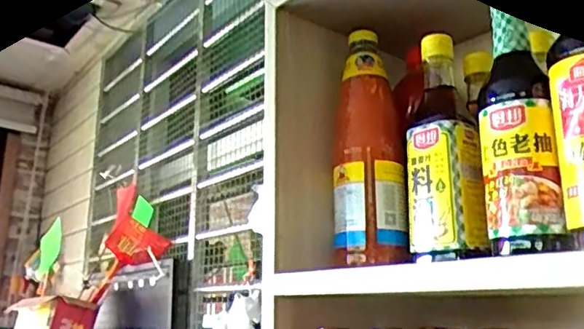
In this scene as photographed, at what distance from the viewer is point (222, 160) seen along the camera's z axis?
89.74 inches

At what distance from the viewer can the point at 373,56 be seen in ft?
2.218

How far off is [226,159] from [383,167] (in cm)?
172.9

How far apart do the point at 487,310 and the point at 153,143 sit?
2430 millimetres

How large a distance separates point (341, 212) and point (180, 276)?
93.4 centimetres

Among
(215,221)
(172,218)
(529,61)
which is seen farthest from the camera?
(172,218)

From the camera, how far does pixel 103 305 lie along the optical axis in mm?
1769

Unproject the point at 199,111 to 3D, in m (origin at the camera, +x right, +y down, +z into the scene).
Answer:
(-0.287, -0.165, 1.765)

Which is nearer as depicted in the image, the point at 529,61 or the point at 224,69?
the point at 529,61

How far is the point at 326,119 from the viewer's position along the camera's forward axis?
676 mm

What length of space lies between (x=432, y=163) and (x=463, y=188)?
3.9 cm

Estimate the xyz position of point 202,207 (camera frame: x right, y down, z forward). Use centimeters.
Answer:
(-23.4, 11.4, 149.9)

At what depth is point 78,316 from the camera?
1.737m

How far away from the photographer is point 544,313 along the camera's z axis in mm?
574

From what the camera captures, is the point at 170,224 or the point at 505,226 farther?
the point at 170,224

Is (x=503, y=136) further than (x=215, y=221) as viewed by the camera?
No

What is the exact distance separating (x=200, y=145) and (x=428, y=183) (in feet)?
3.872

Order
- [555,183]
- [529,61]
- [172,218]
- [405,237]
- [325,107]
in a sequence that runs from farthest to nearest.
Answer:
1. [172,218]
2. [325,107]
3. [405,237]
4. [529,61]
5. [555,183]

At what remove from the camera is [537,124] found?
47.1cm

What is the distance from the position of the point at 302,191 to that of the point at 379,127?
0.366ft

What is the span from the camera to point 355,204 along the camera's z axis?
59.7 cm

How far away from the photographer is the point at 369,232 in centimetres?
57.6

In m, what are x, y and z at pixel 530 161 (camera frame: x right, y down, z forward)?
(0.193, -0.003, 0.463)
